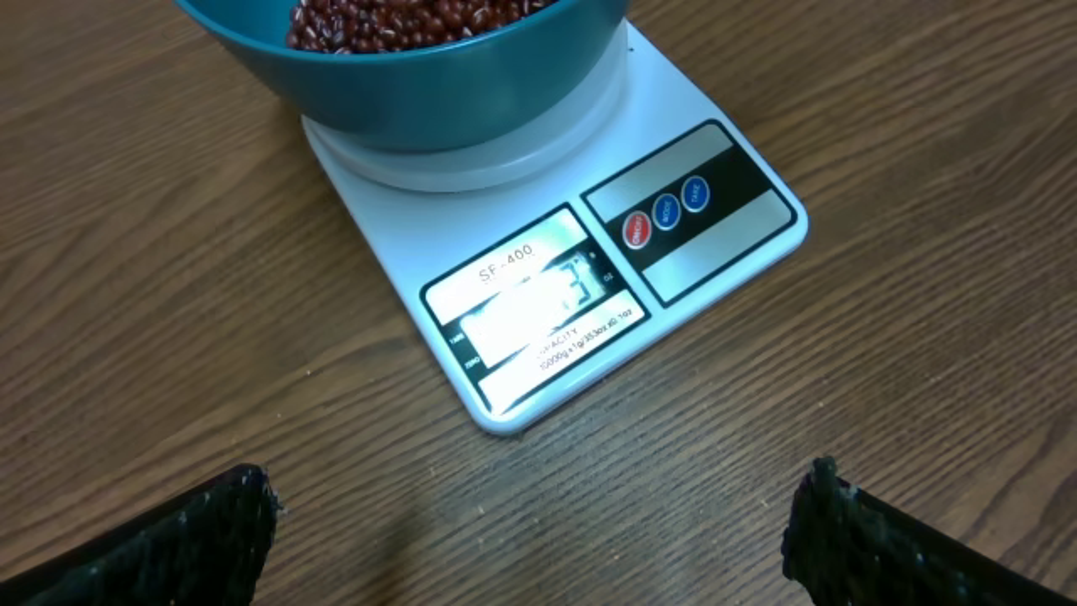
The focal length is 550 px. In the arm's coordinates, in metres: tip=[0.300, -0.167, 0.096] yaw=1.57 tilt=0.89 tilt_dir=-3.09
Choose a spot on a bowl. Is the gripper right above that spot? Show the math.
Bowl: pixel (440, 98)
Spot straight below the gripper: (557, 527)
Error right in the picture ~ -0.031 m
Error up in the picture ~ 0.112 m
Picture right, in the arm's axes = (cos(yaw), sin(yaw)) = (cos(1.57), sin(1.57)) = (0.001, 1.000)
Picture up, in the arm's axes = (-sin(yaw), cos(yaw)) = (-1.000, 0.001)
Move = error right * picture right + error up * picture up = -0.031 * (0.001, 1.000) + 0.112 * (-1.000, 0.001) = (-0.112, -0.031) m
Goal = tip + move = (0.300, -0.167) + (-0.112, -0.031) = (0.188, -0.198) m
Length of the move = sqrt((-0.112)**2 + (-0.031)**2) = 0.116 m
Lined up (within 0.02 m)? 0.116 >= 0.02, so no
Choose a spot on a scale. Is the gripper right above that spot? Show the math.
Scale: pixel (566, 234)
Spot straight below the gripper: (557, 527)
Error right in the picture ~ 0.004 m
Error up in the picture ~ 0.104 m
Picture right, in the arm's axes = (cos(yaw), sin(yaw)) = (cos(1.57), sin(1.57)) = (0.001, 1.000)
Picture up, in the arm's axes = (-sin(yaw), cos(yaw)) = (-1.000, 0.001)
Move = error right * picture right + error up * picture up = 0.004 * (0.001, 1.000) + 0.104 * (-1.000, 0.001) = (-0.104, 0.004) m
Goal = tip + move = (0.300, -0.167) + (-0.104, 0.004) = (0.196, -0.163) m
Length of the move = sqrt((-0.104)**2 + 0.004**2) = 0.104 m
Lined up (within 0.02 m)? 0.104 >= 0.02, so no
